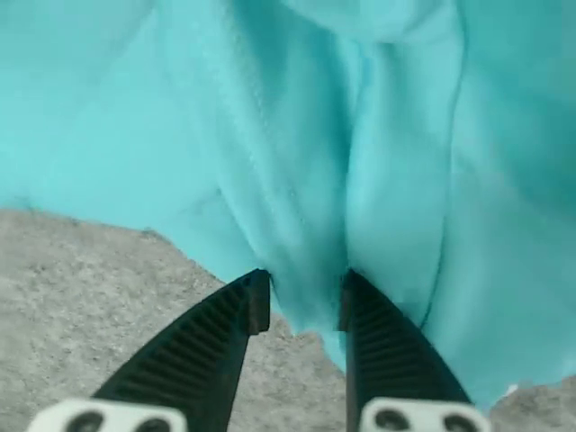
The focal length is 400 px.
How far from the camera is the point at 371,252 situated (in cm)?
12.7

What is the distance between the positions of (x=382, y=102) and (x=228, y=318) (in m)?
0.071

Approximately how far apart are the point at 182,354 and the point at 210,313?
1.6cm

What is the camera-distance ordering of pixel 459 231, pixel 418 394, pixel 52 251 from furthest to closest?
1. pixel 52 251
2. pixel 459 231
3. pixel 418 394

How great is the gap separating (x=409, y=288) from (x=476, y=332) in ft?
0.093

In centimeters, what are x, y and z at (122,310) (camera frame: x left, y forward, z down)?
(7.3, 17.2, 4.0)

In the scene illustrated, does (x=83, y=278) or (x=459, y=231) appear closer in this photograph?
(x=459, y=231)

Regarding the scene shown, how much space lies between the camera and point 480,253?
126 mm

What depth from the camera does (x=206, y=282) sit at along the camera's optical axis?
161 mm

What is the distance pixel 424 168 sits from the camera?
0.385 ft

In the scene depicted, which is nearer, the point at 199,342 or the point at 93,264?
the point at 199,342

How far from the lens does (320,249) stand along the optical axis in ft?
0.434

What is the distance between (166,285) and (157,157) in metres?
0.059

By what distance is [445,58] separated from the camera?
0.348 feet

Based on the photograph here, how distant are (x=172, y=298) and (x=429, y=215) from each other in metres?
0.107

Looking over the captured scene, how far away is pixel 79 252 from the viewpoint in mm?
158

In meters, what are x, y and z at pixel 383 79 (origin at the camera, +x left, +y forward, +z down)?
(-0.023, 0.108, -0.036)

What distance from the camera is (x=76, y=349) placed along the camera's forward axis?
186 millimetres

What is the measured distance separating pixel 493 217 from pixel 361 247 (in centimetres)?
4.0

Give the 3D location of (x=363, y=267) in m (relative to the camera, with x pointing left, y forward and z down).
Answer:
(-0.021, 0.130, 0.016)

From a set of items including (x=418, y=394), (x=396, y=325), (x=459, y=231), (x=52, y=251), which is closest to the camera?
(x=418, y=394)

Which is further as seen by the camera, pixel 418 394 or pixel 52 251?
pixel 52 251

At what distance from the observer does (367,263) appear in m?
0.129
